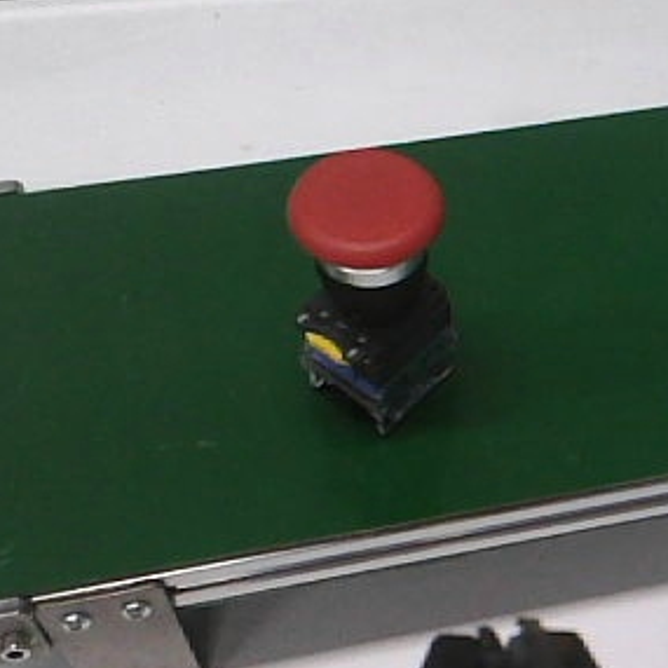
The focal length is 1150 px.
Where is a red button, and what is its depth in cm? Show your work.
Location: (369, 205)
Edge pixels: (289, 209), (444, 209)
Size in pixels = 444 − 289 = 155 px
True size ≈ 3.7 cm
Distance = focal length × true size ÷ size in pixels = 1150 × 3.7 ÷ 155 = 27.5 cm
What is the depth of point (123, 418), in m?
0.330
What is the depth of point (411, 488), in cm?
32.0
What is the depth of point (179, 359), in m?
0.342
